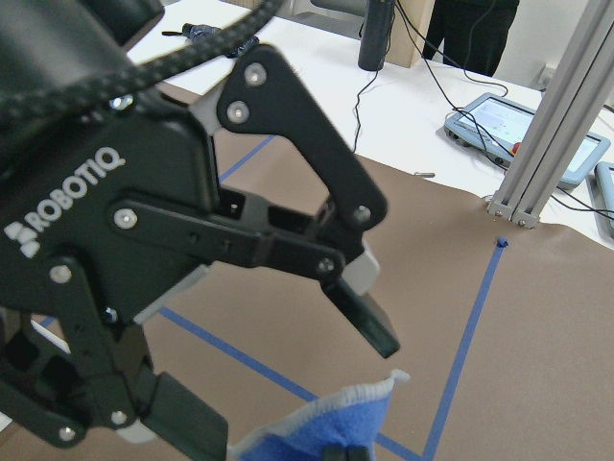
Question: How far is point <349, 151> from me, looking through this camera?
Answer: 5.4 inches.

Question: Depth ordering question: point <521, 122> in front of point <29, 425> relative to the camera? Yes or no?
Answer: No.

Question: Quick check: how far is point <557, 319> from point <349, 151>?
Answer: 19.5 inches.

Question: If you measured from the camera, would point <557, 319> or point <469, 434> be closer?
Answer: Point <469, 434>.

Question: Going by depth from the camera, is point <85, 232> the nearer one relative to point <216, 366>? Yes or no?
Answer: Yes.

